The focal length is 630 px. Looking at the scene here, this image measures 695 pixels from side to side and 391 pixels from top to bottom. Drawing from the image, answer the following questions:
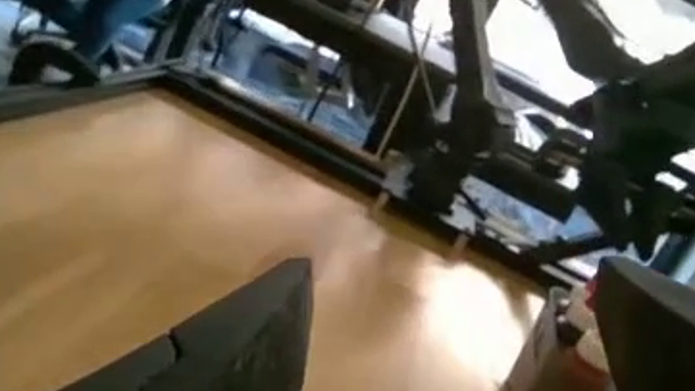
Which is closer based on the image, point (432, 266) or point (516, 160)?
point (432, 266)

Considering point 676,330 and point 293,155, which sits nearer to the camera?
point 676,330

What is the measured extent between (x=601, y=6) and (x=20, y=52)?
601 millimetres

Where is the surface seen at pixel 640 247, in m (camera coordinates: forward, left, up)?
(0.574, -0.276, -0.049)

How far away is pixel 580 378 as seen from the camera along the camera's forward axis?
1.294ft

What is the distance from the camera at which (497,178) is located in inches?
40.19

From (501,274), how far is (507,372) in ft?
0.681

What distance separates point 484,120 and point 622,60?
166mm

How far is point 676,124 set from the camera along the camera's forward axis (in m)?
0.575

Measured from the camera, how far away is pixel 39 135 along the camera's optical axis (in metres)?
0.518

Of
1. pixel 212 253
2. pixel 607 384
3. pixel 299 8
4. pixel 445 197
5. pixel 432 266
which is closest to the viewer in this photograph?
pixel 607 384

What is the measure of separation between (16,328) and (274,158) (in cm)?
42.1

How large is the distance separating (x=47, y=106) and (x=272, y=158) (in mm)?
241

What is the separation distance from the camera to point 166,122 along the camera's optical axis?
26.47 inches

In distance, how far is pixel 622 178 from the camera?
564 mm

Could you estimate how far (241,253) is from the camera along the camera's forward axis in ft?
1.647

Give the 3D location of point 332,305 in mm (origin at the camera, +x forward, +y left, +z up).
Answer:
(493, 11, -85)

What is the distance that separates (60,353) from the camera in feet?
1.054

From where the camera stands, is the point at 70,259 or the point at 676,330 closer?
the point at 676,330

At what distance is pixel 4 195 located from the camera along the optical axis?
42.1 centimetres

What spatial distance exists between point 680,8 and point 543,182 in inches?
82.81

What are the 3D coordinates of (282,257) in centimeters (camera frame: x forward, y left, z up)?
(52.8, 5.4, -5.1)

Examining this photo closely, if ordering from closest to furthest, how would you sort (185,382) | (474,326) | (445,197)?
(185,382) → (474,326) → (445,197)
